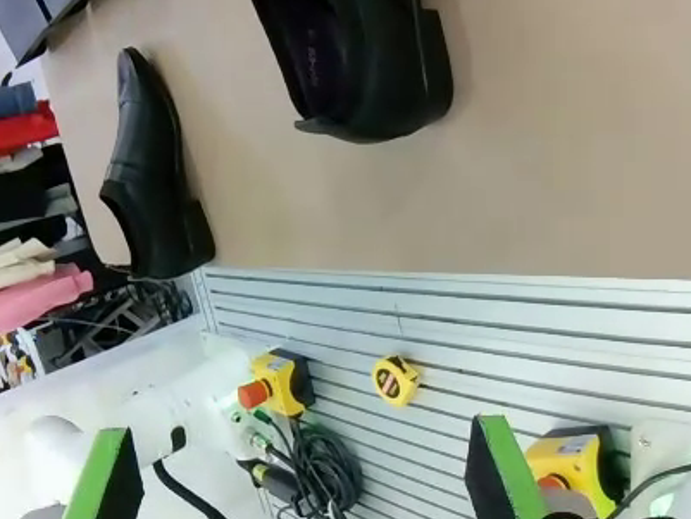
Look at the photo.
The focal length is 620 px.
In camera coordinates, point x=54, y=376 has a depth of 204.3 cm.
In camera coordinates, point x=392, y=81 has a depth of 35.7 cm.
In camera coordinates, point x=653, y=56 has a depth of 28.9 cm.
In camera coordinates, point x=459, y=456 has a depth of 72.7 cm.
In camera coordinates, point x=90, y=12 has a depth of 77.0 cm.
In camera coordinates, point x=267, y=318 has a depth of 95.6 cm.
